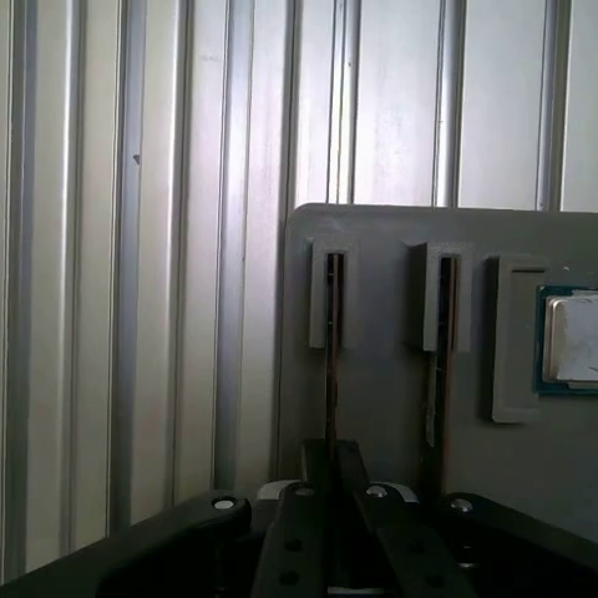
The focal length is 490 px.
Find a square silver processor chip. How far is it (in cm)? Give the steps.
Position in the image: (591, 327)
Edges: (588, 387), (592, 292)
Apparent span = sqrt((592 - 588)^2 + (387 - 292)^2) = 95 px
Physical span: about 3.3 cm
Depth = focal length * physical span / apparent span = 490 * 3.3 / 95 = 17.0 cm
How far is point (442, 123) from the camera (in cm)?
18.2
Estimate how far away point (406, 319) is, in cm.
17.6
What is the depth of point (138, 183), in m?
0.182
